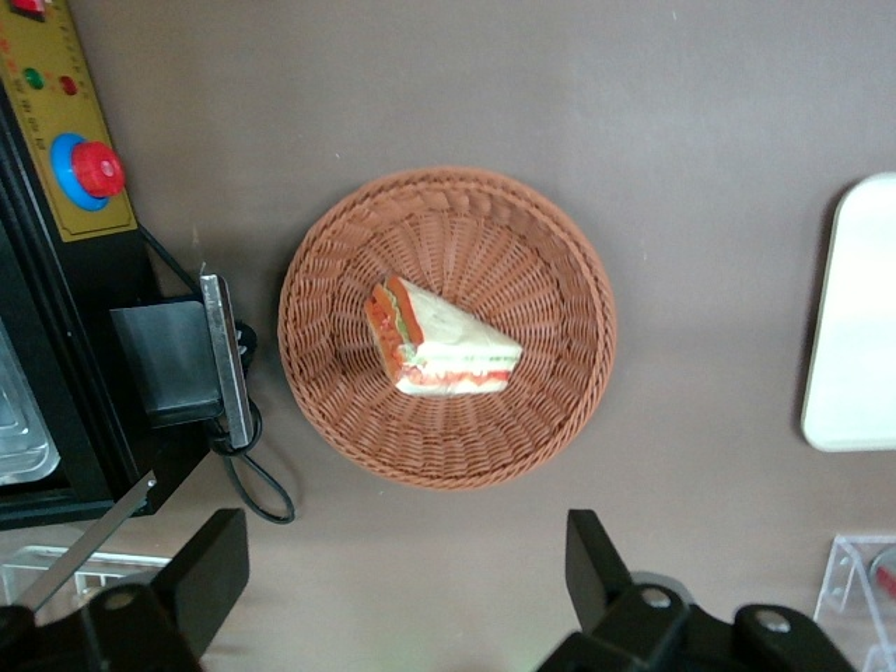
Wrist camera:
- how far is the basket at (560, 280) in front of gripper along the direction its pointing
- 34 centimeters
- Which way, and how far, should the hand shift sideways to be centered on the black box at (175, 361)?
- Left by 23 centimeters
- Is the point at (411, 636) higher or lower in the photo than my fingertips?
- Lower
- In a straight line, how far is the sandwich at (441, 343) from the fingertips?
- 25 centimeters
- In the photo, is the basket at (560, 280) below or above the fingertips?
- Above
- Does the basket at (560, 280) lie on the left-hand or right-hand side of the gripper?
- Right
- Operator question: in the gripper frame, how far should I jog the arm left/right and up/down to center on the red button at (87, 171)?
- Left by 27 centimeters and up by 14 centimeters
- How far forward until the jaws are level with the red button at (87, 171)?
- 28 centimeters
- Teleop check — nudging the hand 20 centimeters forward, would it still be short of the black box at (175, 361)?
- Yes
